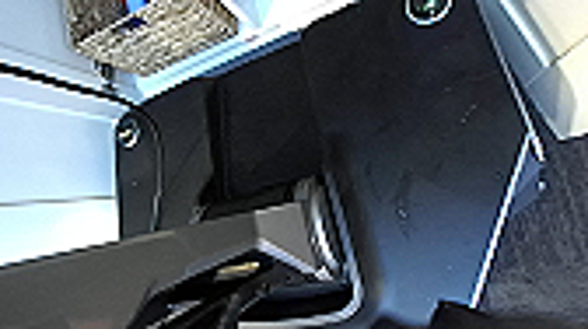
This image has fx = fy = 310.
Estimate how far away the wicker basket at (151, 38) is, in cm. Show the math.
Physical size ≈ 34.0 cm
Edges: (71, 38), (229, 38)
Size in the image = 229 - 71 = 158 px
Depth = focal length * physical size / size in the image = 310 * 34.0 / 158 = 66.7 cm
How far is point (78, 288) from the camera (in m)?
0.125
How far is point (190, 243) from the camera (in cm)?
18.6
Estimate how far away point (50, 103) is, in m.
0.603
